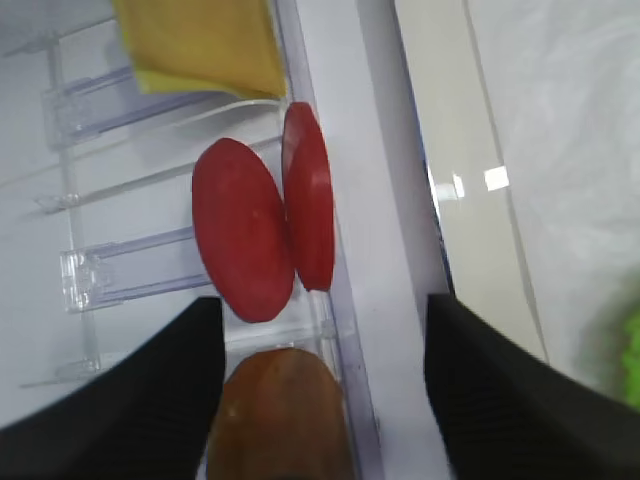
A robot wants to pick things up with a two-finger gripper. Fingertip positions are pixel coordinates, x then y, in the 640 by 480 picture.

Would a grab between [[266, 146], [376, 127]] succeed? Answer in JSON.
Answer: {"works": true}

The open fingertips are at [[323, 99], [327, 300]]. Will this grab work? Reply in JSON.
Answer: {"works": true}

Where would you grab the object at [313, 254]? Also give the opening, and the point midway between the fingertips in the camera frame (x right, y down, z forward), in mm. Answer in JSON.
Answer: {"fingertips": [[278, 208], [369, 186]], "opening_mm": 44, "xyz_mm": [0, -9, 219]}

